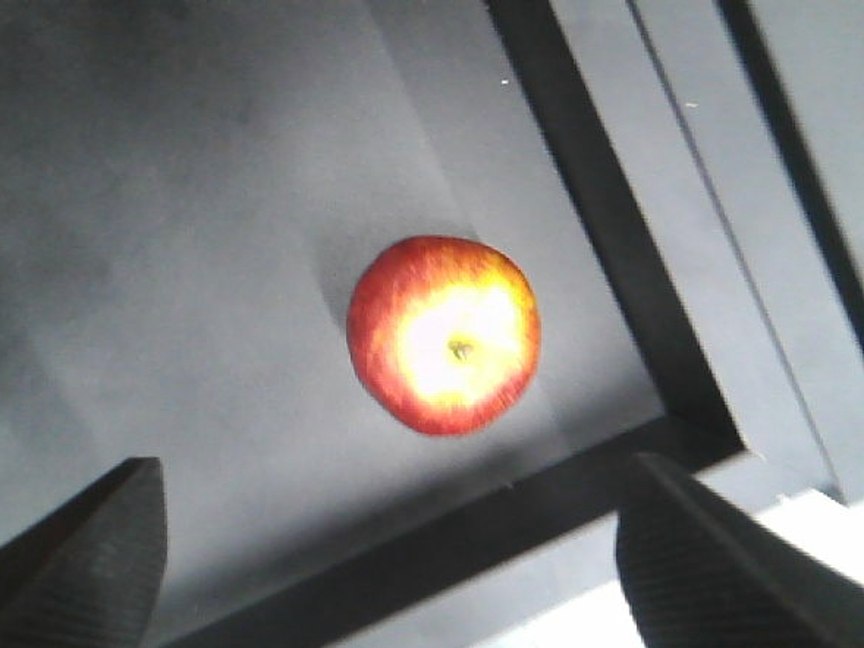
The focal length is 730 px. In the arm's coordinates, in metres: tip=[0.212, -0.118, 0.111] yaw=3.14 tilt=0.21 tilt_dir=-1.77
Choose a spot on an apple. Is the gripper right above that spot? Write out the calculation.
Apple: pixel (442, 323)
Going straight down, the gripper lands at: (370, 359)
Error right in the picture ≈ 0.023 m
Error up in the picture ≈ 0.013 m
Picture right, in the arm's axes = (cos(yaw), sin(yaw)) = (cos(3.14), sin(3.14)) = (-1.000, 0.002)
Picture up, in the arm's axes = (-sin(yaw), cos(yaw)) = (-0.002, -1.000)
Move = error right · picture right + error up · picture up = 0.023 · (-1.000, 0.002) + 0.013 · (-0.002, -1.000) = (-0.023, -0.013) m
Target = tip + move = (0.212, -0.118) + (-0.023, -0.013) = (0.189, -0.131) m
Length of the move = √((-0.023)² + (-0.013)²) = 0.026 m
Lined up (within 0.02 m)? 0.026 ≥ 0.02, so no
